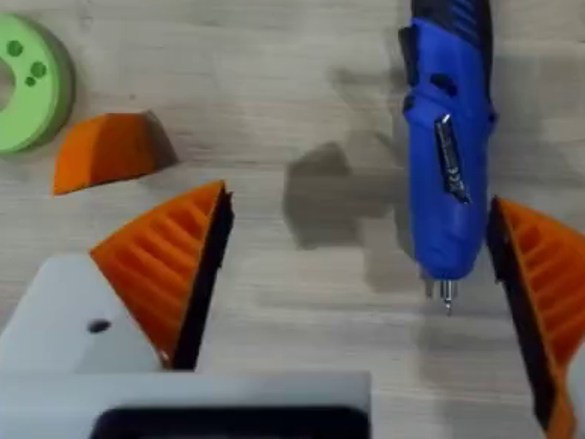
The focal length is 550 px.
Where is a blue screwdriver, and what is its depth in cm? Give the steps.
Pixel: (447, 107)
Edge pixels: (406, 119), (495, 114)
Apparent size = sqrt((495 - 406)^2 + (119 - 114)^2) = 89 px
Actual size ≈ 5.2 cm
Depth = focal length * actual size / apparent size = 550 * 5.2 / 89 = 32.1 cm
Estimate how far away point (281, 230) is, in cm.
36.5
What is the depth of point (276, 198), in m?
0.363
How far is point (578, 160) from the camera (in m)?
0.357
